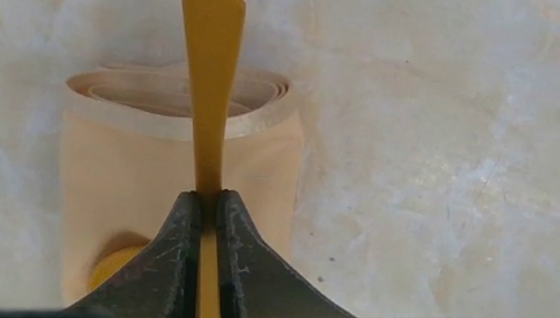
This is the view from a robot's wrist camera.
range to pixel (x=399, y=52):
210 millimeters.
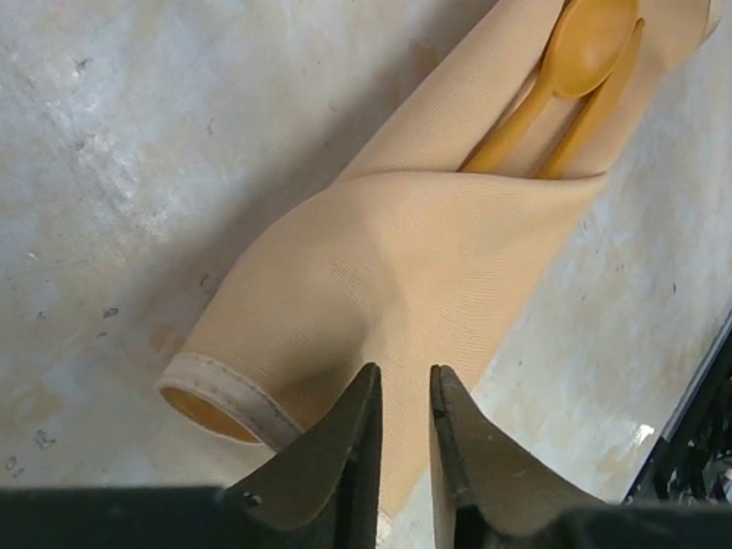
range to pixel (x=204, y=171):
146 millimeters.
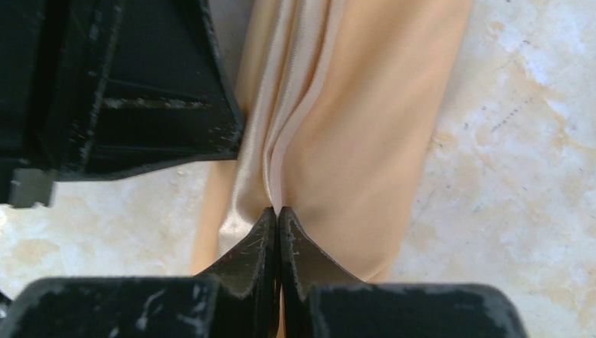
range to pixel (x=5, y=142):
59 millimeters.
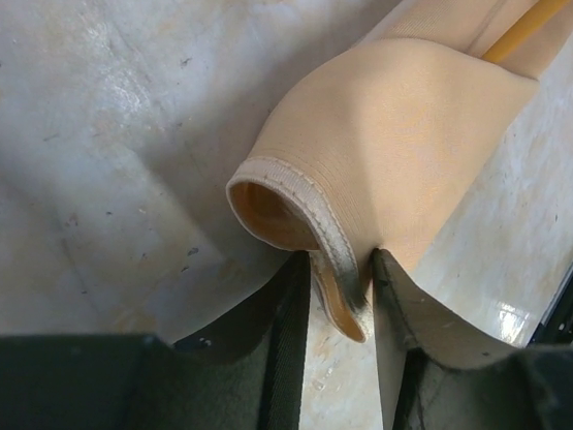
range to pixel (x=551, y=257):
349 millimeters.
